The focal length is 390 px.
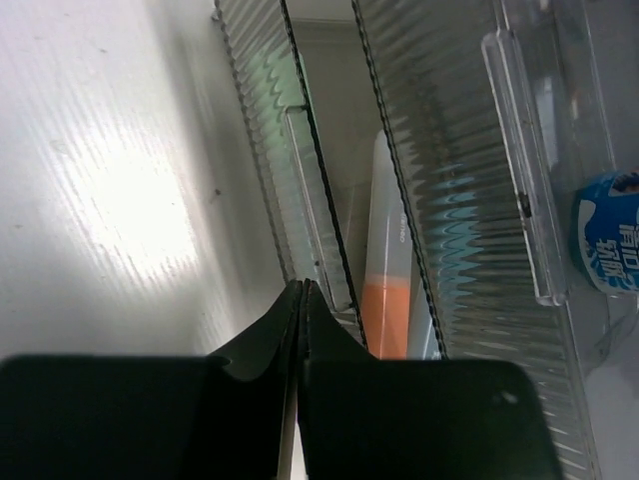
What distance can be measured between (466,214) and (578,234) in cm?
11.0

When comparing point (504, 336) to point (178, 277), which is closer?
point (504, 336)

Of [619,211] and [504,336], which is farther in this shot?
[619,211]

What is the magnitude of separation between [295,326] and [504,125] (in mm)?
75

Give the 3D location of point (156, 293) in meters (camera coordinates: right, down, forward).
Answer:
(-0.085, 0.025, 0.203)

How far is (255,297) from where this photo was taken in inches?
9.06

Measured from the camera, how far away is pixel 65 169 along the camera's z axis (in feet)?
0.606

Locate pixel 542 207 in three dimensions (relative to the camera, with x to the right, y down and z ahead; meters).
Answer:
(0.058, -0.010, 0.102)

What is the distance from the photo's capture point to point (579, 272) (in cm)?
20.2

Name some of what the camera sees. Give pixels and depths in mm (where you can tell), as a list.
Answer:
- blue-white roll (607, 245): 186 mm
- orange-capped marker (387, 300)

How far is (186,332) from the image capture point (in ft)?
0.686

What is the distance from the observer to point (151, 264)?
20.2cm

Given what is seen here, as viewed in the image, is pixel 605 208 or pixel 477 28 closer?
pixel 477 28

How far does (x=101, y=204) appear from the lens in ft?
0.629

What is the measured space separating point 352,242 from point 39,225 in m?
0.170

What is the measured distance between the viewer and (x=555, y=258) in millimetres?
104

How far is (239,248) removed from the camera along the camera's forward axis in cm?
22.7
